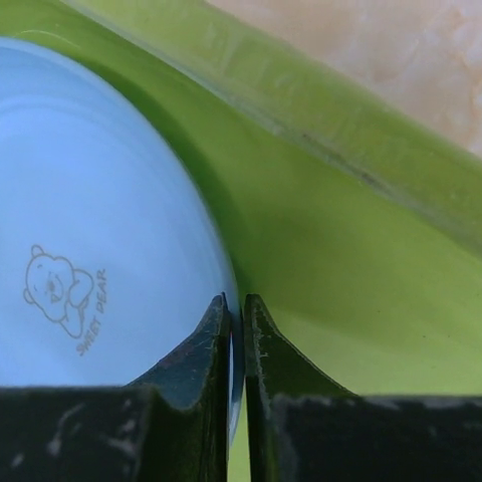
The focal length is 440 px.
forward reach from the gripper tips to the blue plate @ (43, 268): 3.4 cm.
L/R offset from the fingertips to the blue plate: Left by 8.7 cm.
